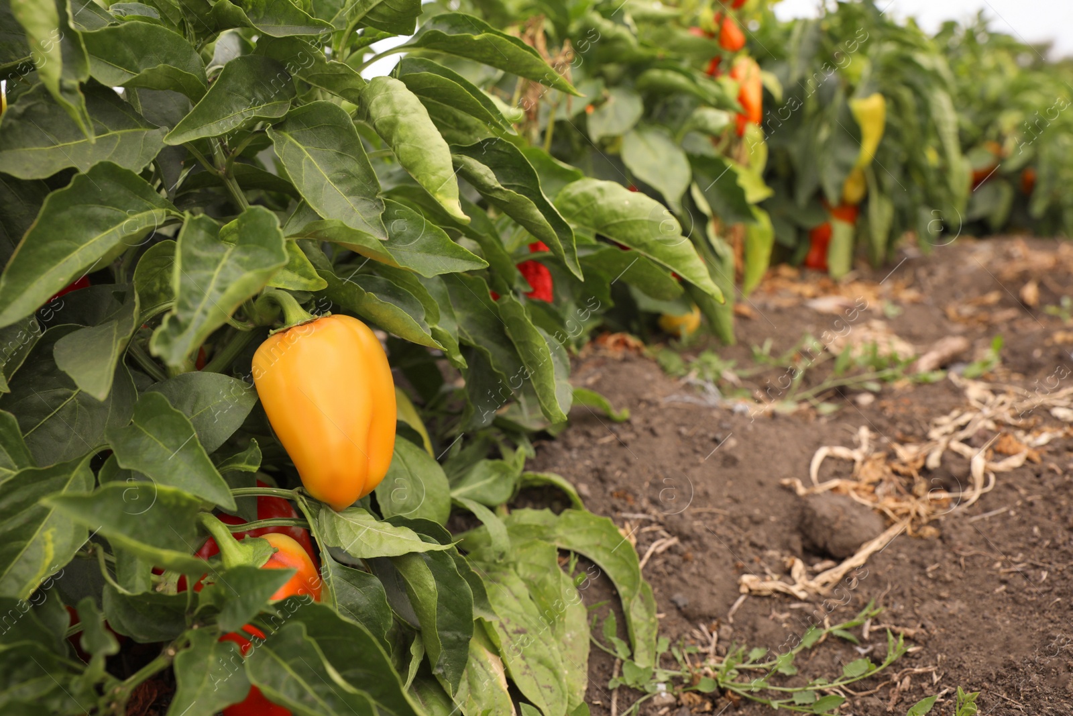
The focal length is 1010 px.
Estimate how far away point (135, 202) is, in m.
0.49
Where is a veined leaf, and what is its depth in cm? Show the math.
Position in the image: (486, 47)
Edge pixels: (424, 23), (579, 92)
Apparent size = sqrt((579 - 424)^2 + (92 - 23)^2) = 170 px
Physical size: about 9.8 cm
Distance from the camera = focal length * physical size / apparent size = 1010 * 9.8 / 170 = 58.2 cm
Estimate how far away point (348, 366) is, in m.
0.52
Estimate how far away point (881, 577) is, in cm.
69.4
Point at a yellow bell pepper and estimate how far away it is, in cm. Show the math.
Position in the image: (330, 404)
Edge pixels: (307, 322), (354, 500)
Apparent size = sqrt((354 - 307)^2 + (500 - 322)^2) = 184 px
Physical size: about 9.5 cm
Distance from the camera = focal length * physical size / apparent size = 1010 * 9.5 / 184 = 52.1 cm
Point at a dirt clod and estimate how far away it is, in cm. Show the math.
Position in the image: (837, 525)
Edge pixels: (801, 523), (882, 528)
Apparent size = sqrt((882 - 801)^2 + (528 - 523)^2) = 81 px
Physical size: about 5.8 cm
Distance from the camera = focal length * physical size / apparent size = 1010 * 5.8 / 81 = 72.3 cm
